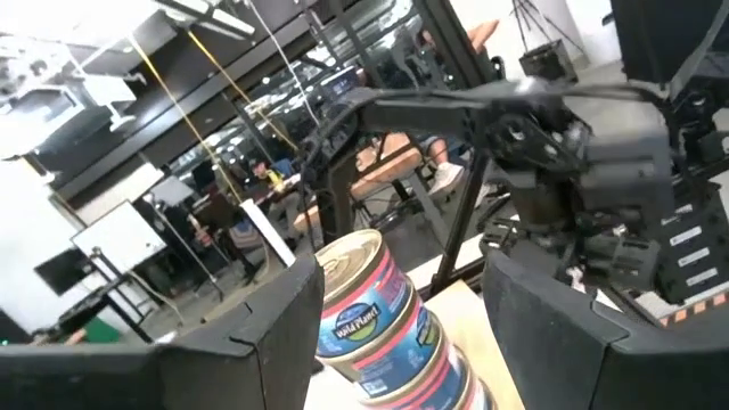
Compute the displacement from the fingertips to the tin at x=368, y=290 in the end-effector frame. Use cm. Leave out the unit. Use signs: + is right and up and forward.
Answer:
[-1.0, -3.6, 4.7]
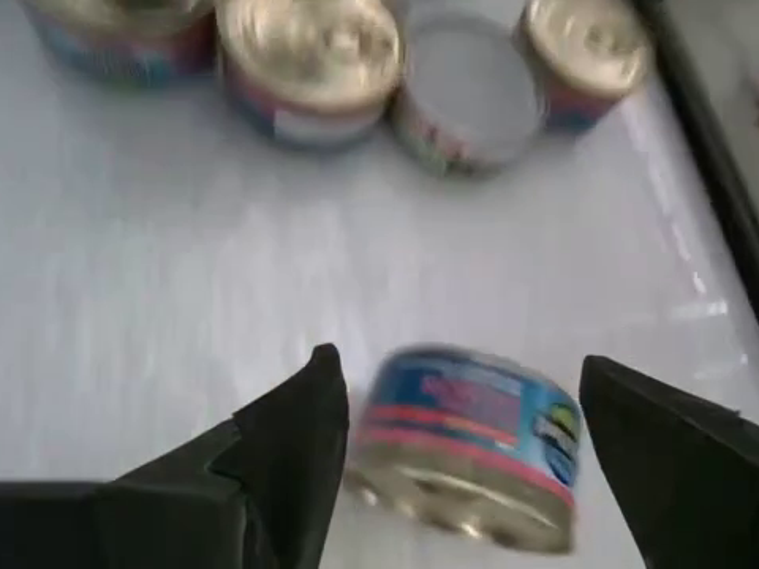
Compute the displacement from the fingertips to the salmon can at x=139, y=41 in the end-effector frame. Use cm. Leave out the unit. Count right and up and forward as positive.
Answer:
[-13.0, 7.7, 13.7]
